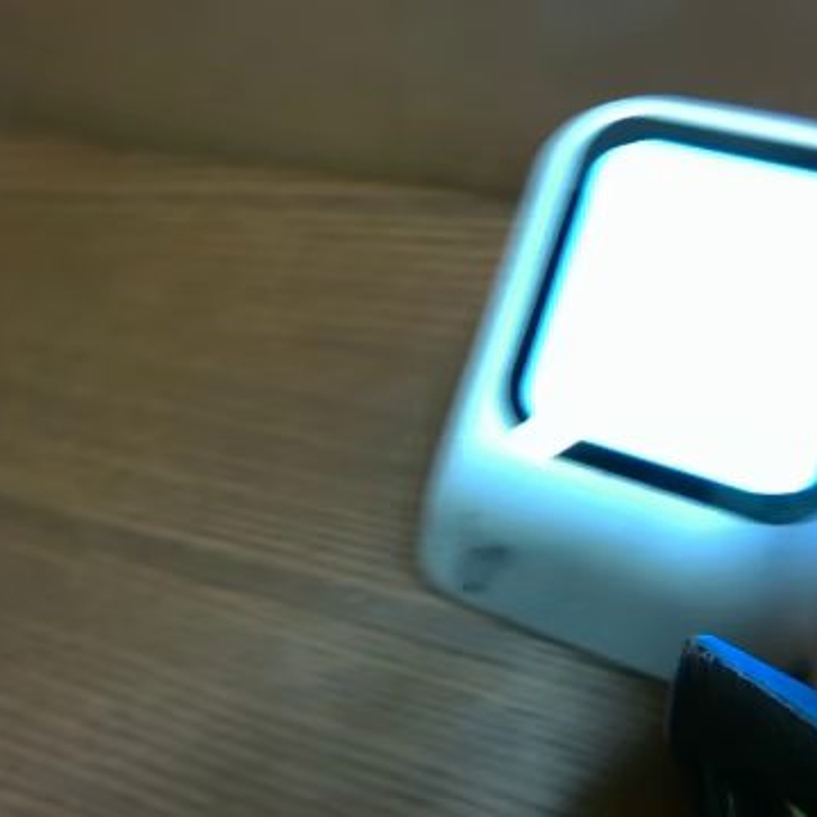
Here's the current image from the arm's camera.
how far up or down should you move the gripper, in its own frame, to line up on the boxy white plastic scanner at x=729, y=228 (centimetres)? up 3.9 centimetres
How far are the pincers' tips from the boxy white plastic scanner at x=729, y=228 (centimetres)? approximately 13.6 centimetres
